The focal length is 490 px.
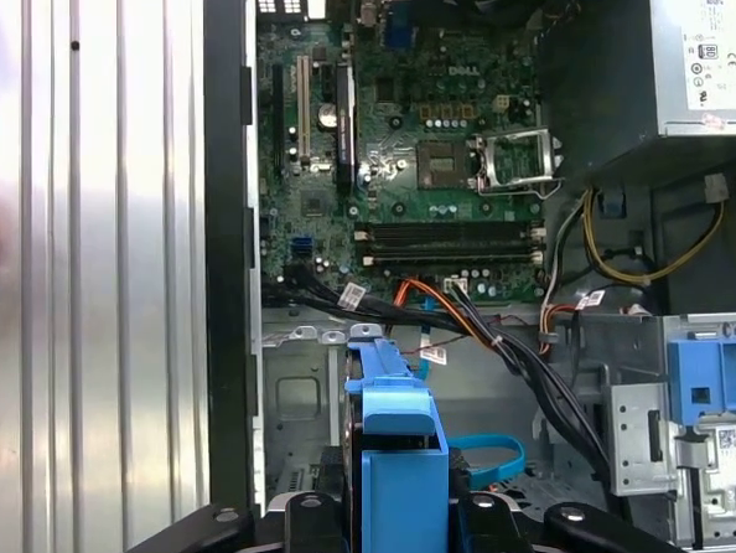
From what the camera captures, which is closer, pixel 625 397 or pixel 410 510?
pixel 410 510

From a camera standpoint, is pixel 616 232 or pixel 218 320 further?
pixel 616 232

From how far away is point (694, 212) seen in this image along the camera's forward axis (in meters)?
0.395

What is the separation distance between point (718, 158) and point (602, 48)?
0.108 meters

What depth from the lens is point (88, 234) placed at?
0.410 m

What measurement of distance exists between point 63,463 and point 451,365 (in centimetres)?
33.6

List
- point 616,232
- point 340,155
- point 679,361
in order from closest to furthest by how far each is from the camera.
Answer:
point 679,361 → point 340,155 → point 616,232

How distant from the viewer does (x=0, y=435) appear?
39.1 cm

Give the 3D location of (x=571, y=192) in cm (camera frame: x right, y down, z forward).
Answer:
(18.0, -7.4, 43.8)

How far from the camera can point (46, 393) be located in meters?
0.397

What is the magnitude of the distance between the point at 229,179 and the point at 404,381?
0.159 m

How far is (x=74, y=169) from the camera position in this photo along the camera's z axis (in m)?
0.413

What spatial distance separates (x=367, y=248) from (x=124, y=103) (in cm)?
24.8

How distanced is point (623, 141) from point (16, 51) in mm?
494

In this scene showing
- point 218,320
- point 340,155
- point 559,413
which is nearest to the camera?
point 218,320

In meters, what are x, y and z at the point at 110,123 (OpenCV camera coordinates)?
(-0.223, -0.133, 0.419)

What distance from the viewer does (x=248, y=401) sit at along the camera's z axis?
9.67 inches

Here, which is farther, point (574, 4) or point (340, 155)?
point (574, 4)

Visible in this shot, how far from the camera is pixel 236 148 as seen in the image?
0.251 metres

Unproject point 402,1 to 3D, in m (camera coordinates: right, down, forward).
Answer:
(0.027, -0.219, 0.391)

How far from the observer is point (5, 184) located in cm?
40.7

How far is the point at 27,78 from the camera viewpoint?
416 millimetres

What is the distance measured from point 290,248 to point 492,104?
0.215 meters
